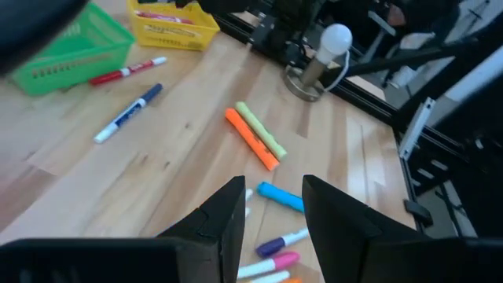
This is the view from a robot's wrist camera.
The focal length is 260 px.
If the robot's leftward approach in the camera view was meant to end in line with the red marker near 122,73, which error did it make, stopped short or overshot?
stopped short
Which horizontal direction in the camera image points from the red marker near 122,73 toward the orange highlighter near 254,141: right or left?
right
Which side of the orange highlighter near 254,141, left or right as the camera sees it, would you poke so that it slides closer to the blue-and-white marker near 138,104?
right
